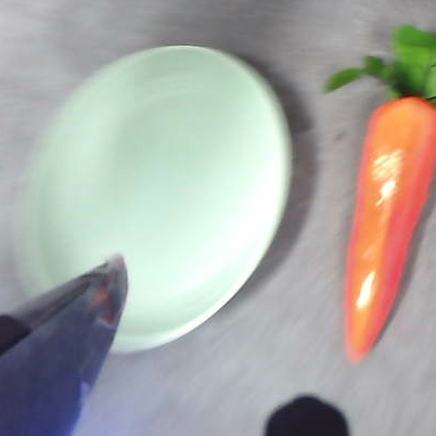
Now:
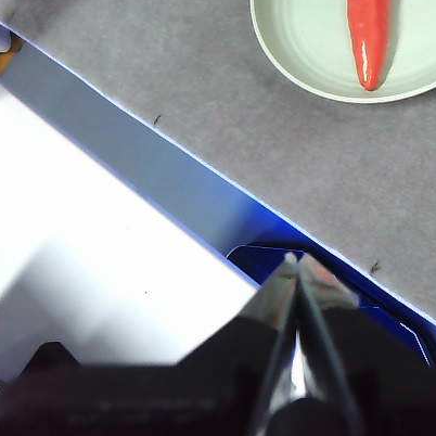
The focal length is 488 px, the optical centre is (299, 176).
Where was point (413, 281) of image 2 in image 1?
out of view
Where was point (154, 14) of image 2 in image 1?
out of view
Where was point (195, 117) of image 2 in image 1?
out of view
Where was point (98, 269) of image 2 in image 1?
out of view
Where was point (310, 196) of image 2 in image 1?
out of view
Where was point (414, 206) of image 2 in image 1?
out of view
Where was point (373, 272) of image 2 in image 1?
out of view
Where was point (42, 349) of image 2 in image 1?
out of view
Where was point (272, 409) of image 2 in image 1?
on the gripper
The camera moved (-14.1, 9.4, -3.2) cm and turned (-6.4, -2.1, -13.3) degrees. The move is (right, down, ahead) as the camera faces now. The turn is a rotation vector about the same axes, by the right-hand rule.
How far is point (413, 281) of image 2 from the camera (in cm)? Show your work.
Same point in image 1: out of view, so can't triangulate
Depth by eye: about 31.9 cm
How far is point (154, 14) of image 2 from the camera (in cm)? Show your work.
Same point in image 1: out of view, so can't triangulate
Depth by eye: about 43.8 cm
